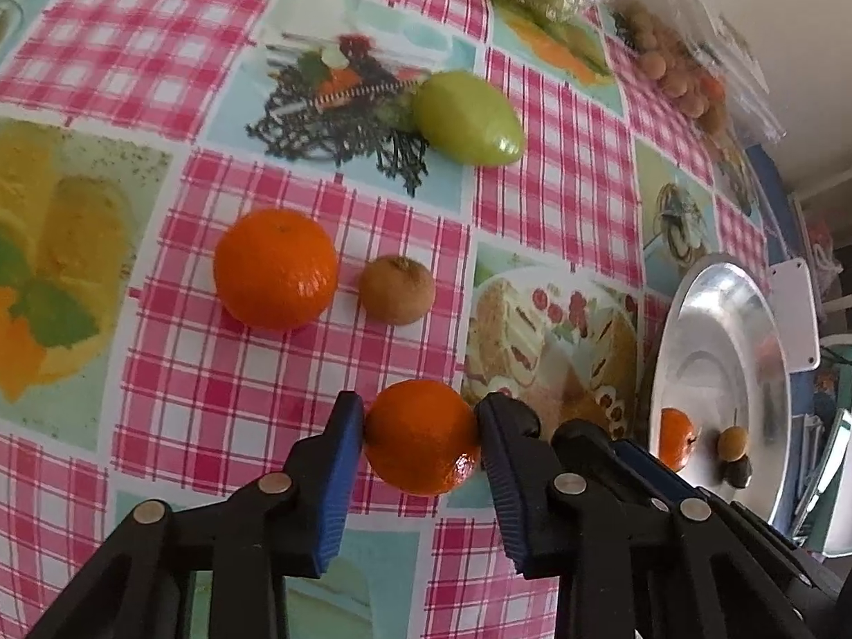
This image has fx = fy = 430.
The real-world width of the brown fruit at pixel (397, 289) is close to 2.7 centimetres.
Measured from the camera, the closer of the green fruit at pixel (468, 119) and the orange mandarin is the orange mandarin.
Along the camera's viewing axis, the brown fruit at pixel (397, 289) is 14.4 centimetres out.
